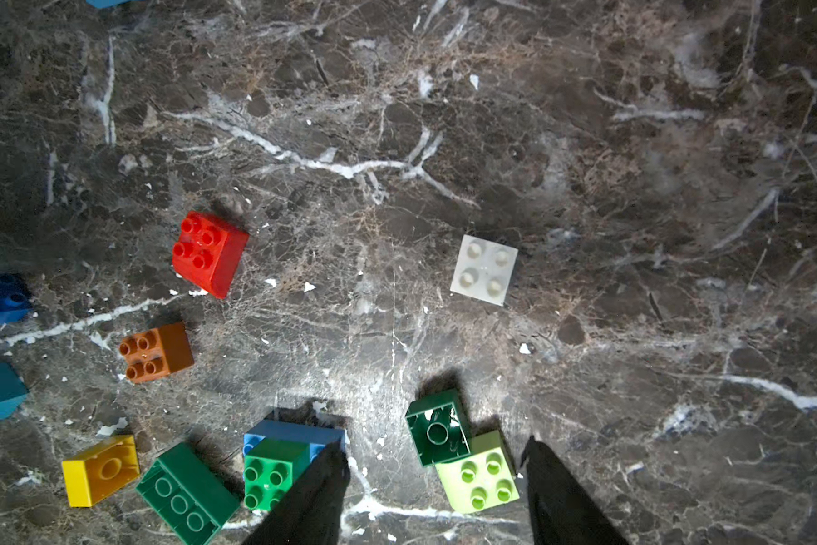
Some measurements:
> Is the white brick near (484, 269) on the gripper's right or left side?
right
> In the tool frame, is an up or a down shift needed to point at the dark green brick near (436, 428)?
down
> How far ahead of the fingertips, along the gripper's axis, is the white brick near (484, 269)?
96 millimeters
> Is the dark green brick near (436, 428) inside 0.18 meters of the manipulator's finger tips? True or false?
true
